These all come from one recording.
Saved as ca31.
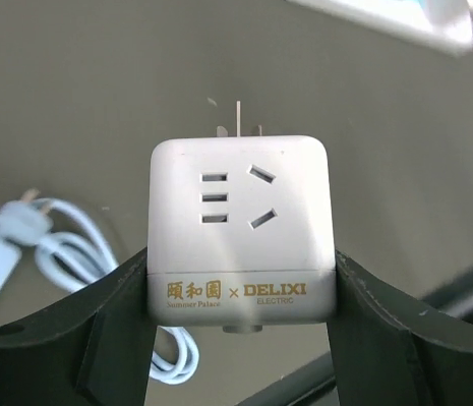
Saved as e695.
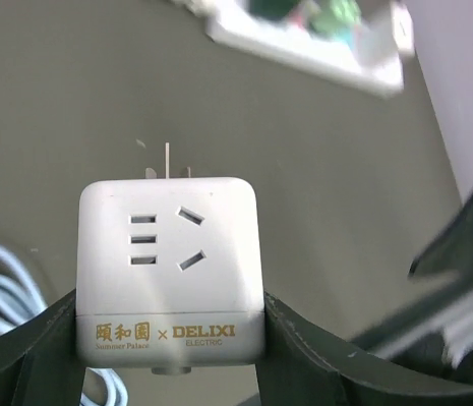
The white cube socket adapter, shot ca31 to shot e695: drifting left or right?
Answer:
left
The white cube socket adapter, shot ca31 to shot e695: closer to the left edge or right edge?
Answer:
left edge
